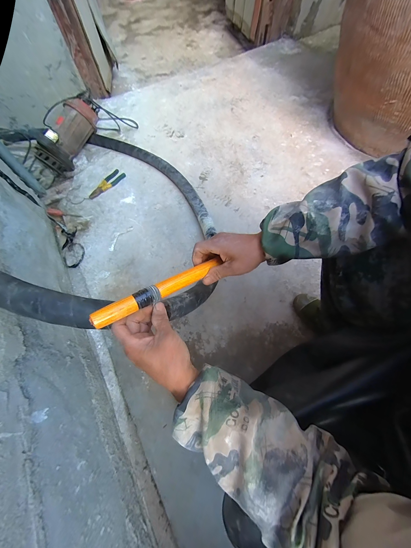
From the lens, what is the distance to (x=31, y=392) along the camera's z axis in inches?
15.71

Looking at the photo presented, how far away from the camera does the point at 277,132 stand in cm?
111.9

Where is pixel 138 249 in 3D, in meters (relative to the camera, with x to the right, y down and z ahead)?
(-0.268, -0.098, 0.853)

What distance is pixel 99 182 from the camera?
0.998 metres

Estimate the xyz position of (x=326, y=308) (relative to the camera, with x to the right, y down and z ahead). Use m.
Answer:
(0.303, 0.086, 0.538)

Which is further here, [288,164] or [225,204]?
[288,164]

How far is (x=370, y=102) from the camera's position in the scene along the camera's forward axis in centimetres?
80.0

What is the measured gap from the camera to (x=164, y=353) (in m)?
0.283

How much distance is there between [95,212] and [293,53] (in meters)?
1.575

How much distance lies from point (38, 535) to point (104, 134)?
139.3 centimetres

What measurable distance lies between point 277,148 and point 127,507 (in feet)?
4.627

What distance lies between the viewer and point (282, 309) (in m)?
0.731

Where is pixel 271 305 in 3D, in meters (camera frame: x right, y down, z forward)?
(0.227, 0.108, 0.742)

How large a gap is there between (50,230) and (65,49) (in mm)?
858

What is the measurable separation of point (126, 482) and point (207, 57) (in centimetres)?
262.4

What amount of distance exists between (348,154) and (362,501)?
4.092 ft

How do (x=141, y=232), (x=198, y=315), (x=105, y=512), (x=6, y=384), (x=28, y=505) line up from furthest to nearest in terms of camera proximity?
(x=141, y=232) → (x=198, y=315) → (x=105, y=512) → (x=6, y=384) → (x=28, y=505)

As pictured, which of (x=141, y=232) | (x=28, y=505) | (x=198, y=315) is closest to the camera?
(x=28, y=505)

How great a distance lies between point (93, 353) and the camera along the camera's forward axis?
69.8 centimetres

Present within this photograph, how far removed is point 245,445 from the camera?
251 millimetres

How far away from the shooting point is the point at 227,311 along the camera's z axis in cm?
74.8

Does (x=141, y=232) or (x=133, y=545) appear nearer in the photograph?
(x=133, y=545)
